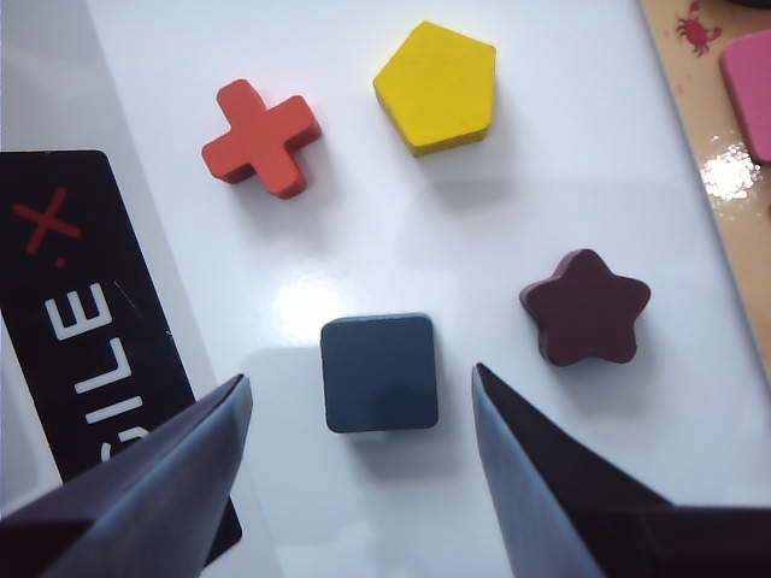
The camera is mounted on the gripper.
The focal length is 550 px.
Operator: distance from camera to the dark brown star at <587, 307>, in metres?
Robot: about 0.16 m
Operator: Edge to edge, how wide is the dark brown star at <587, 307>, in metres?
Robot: about 0.03 m
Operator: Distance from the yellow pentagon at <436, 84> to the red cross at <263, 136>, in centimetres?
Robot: about 5 cm
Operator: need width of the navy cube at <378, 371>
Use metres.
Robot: about 0.03 m
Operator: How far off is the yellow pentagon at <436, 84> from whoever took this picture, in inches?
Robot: about 6 in
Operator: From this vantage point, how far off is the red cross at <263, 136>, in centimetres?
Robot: about 16 cm
